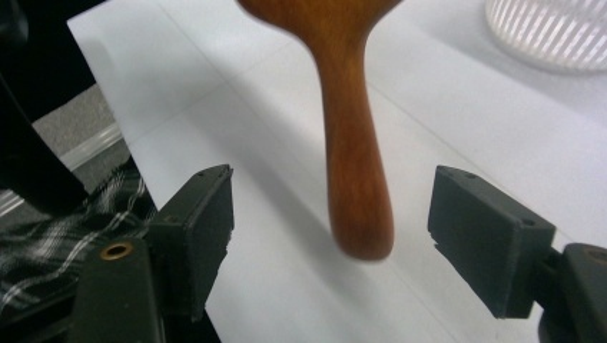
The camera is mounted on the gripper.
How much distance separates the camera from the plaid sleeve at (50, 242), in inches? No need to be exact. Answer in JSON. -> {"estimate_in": 10}
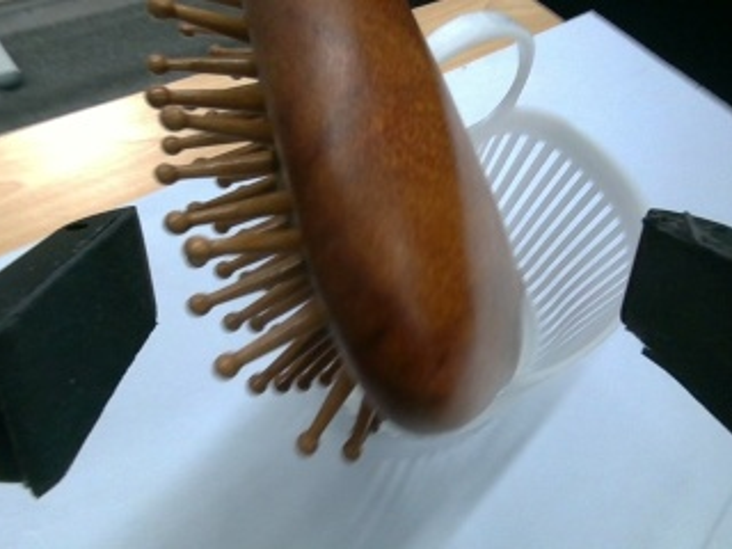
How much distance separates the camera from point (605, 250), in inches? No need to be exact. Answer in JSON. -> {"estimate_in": 8}
